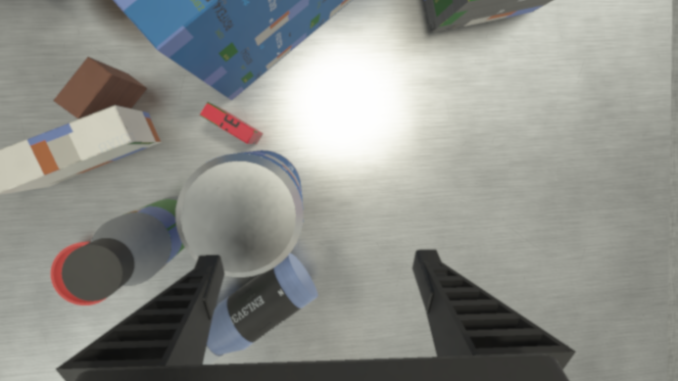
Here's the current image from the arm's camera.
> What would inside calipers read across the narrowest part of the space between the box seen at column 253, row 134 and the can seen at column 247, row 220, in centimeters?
0.5
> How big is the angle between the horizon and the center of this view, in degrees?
79
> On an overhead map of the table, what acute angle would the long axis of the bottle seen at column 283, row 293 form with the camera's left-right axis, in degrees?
35
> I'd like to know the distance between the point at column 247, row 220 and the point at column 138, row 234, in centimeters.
7.6
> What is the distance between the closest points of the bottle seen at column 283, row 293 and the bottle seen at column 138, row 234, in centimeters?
5.4
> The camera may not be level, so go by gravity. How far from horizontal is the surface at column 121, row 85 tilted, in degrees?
90
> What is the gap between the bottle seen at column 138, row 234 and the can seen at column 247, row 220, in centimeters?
2.6
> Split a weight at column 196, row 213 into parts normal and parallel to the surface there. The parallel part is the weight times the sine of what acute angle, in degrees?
0
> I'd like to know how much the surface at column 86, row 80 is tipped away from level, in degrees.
0
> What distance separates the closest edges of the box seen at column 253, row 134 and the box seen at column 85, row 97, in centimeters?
6.4
